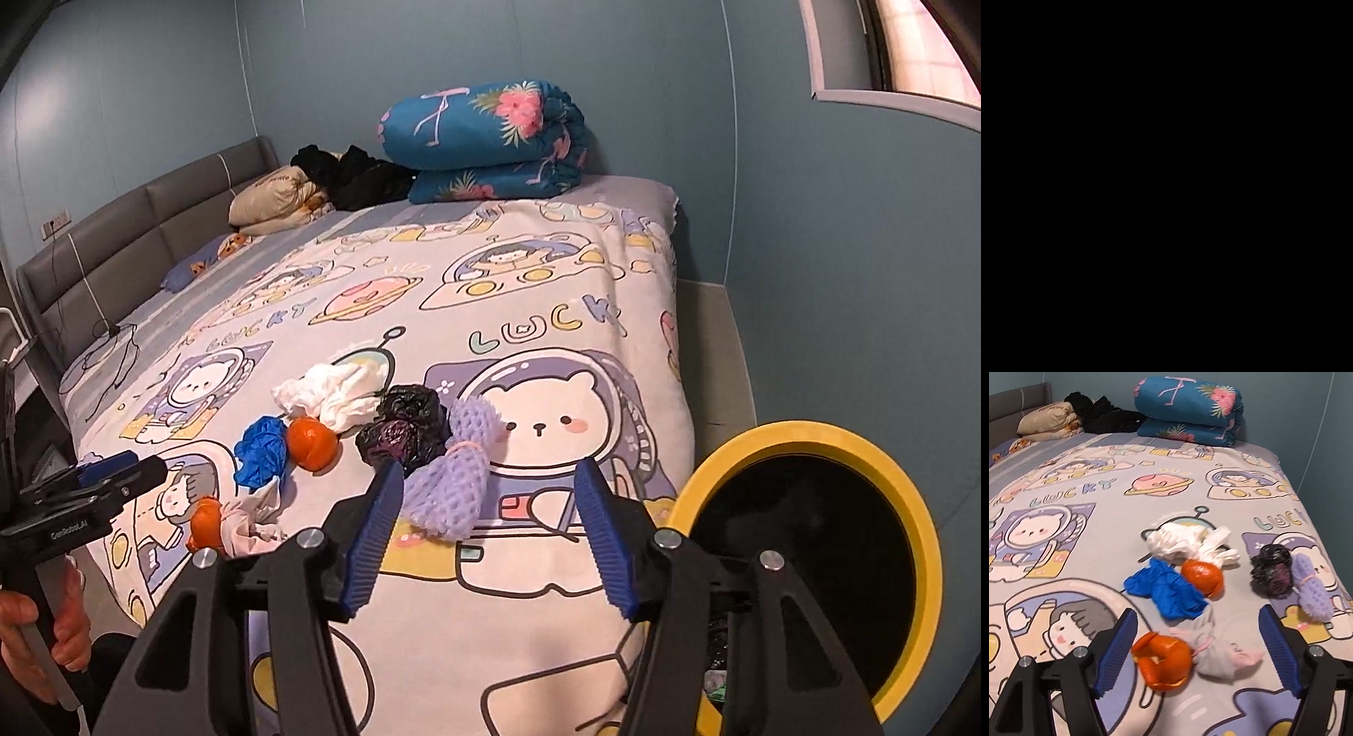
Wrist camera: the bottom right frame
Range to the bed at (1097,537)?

I'd say 372 millimetres.

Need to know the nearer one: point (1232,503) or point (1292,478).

Point (1232,503), by the look of it.

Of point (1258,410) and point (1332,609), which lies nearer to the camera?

Point (1332,609) is nearer.

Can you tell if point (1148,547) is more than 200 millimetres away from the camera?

Yes.

